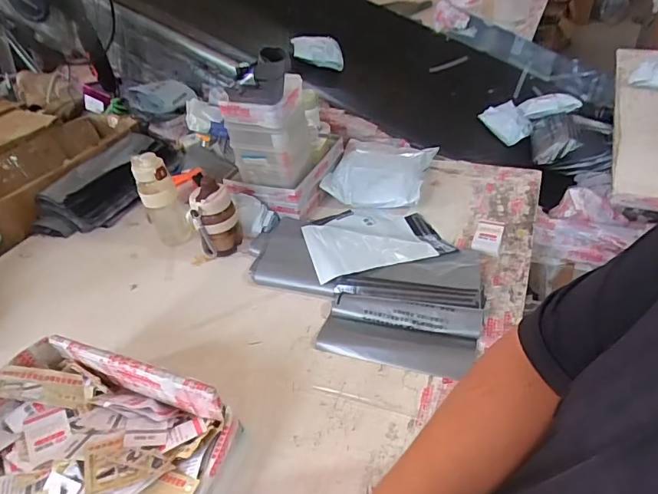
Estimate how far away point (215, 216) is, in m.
0.98
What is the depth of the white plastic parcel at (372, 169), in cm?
120.4
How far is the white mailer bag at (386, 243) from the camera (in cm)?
101.0
